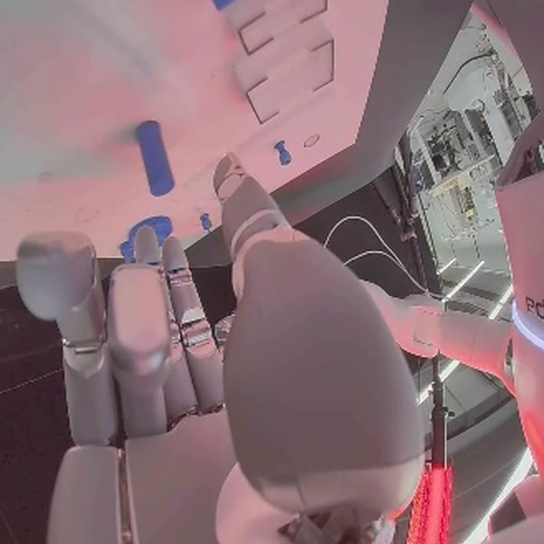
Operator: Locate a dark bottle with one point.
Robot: no dark bottle in view
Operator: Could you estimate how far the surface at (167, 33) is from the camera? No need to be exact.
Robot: 84 mm
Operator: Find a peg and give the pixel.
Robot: (154, 156)
